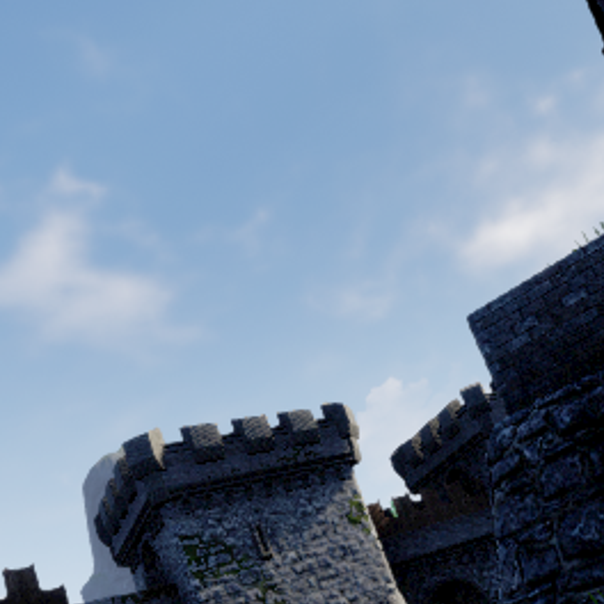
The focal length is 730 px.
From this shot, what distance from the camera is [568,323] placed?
35.3 feet

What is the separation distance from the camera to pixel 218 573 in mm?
33251

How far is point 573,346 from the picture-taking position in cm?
1061

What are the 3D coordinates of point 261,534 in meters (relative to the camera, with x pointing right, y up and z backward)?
(-1.98, -11.15, -34.85)

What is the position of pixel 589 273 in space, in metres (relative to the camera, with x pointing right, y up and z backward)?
(4.31, 0.46, -10.75)

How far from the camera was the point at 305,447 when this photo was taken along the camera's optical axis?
38009 millimetres

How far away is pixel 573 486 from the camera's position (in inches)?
349

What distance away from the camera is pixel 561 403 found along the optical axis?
9726 millimetres

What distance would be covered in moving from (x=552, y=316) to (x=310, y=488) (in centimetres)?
2817

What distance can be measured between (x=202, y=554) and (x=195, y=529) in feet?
4.04

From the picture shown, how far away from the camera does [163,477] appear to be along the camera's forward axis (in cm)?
3469

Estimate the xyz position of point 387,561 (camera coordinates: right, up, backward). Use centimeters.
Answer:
(457, -1452, -3924)

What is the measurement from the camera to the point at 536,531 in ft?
29.1

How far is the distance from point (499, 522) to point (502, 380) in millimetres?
2477

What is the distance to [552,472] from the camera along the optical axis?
9.10 meters
